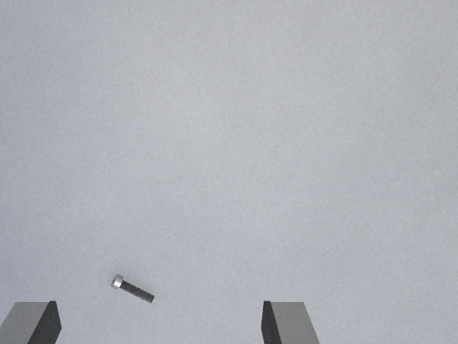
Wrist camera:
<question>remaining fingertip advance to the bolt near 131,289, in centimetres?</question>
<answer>7.7 centimetres</answer>
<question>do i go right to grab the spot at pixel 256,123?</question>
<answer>yes</answer>
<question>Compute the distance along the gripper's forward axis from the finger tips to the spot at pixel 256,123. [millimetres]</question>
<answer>83 millimetres</answer>
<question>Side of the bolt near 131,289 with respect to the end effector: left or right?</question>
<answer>left</answer>
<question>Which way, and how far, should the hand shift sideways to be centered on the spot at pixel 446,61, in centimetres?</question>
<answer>right: 11.7 centimetres</answer>
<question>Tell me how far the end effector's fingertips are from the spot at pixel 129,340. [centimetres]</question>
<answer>13.3 centimetres</answer>
